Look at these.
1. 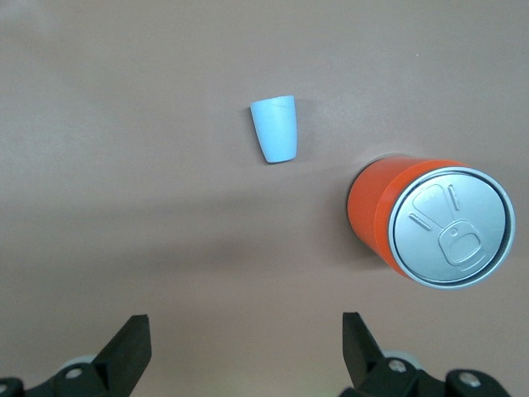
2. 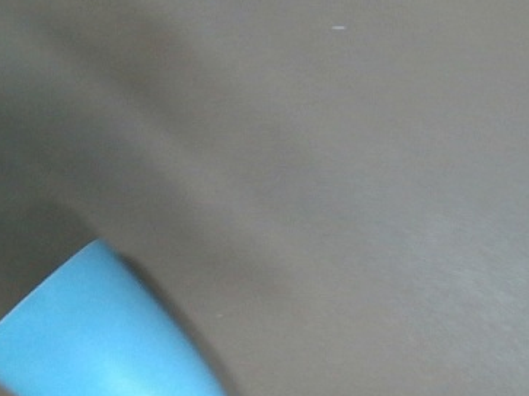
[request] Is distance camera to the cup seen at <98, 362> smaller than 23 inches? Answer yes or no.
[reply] yes
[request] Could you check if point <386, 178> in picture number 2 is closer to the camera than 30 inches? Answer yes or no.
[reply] yes
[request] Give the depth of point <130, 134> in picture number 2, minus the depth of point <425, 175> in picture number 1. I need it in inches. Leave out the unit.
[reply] -4.1
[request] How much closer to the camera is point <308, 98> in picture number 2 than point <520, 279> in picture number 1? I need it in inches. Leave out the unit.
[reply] 12.9
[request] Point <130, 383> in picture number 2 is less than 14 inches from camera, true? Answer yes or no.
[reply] yes
